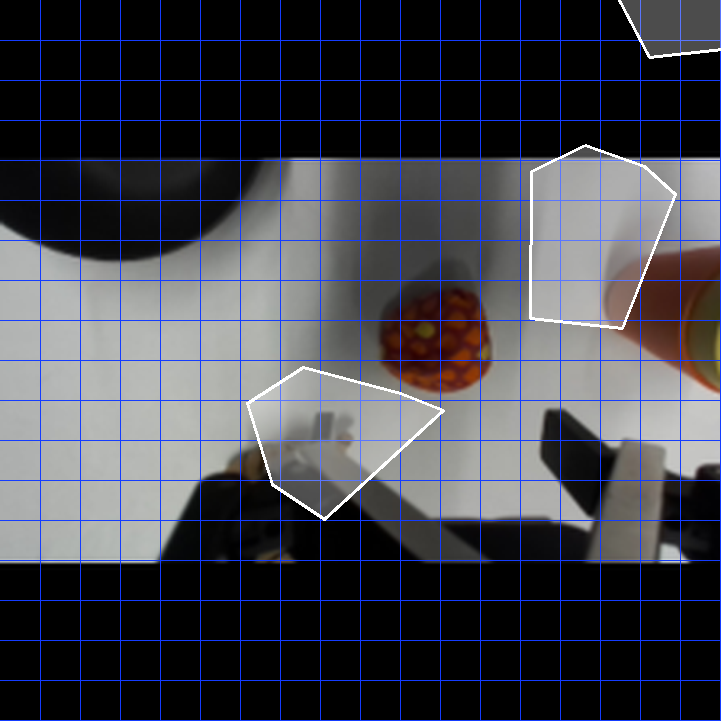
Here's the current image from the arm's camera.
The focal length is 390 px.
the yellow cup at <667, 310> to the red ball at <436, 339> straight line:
12.5 cm
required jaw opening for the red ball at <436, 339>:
6.6 cm
